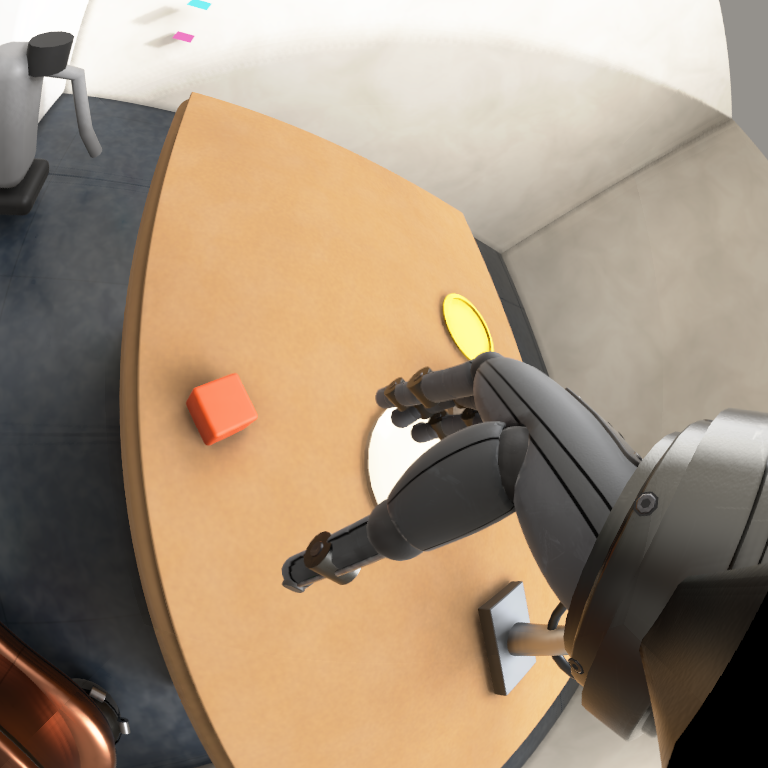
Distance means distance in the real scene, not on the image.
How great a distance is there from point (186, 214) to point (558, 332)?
2.89 meters

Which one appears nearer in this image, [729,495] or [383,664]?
[729,495]

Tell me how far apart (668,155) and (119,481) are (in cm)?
375.9

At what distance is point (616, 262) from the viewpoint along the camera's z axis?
225.4cm

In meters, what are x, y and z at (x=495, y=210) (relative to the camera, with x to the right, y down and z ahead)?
(0.861, -1.339, 2.427)

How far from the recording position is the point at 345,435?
1.006ft

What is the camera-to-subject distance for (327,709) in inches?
7.53

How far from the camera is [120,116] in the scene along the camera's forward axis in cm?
91.3

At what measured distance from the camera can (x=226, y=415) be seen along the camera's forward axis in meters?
0.21

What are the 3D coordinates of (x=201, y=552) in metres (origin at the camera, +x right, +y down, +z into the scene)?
(-0.119, 0.110, 0.193)

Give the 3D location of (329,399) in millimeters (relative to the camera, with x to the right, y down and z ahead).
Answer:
(-48, 14, 309)

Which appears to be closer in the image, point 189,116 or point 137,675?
point 189,116

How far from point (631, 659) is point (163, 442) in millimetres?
250

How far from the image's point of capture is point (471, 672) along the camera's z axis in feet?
0.95

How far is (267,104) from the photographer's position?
4.159 feet

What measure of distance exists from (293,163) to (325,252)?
0.16 metres

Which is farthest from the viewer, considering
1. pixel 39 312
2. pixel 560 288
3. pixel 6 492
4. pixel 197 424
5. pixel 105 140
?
pixel 560 288

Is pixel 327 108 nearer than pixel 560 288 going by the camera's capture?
Yes

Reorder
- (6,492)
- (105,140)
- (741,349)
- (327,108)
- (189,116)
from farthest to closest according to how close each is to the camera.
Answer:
(741,349)
(327,108)
(105,140)
(6,492)
(189,116)

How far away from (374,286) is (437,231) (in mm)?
262

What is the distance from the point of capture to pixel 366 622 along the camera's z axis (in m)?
0.25

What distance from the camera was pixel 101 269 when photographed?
0.78 m

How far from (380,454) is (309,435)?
0.222 ft
